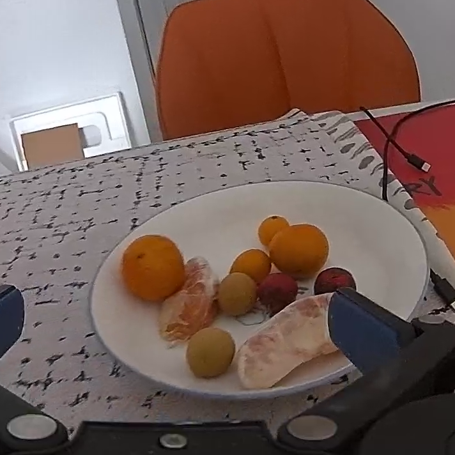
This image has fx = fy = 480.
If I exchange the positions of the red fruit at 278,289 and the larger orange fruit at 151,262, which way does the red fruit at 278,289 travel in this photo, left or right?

left

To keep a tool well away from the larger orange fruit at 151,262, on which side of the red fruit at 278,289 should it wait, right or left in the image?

right

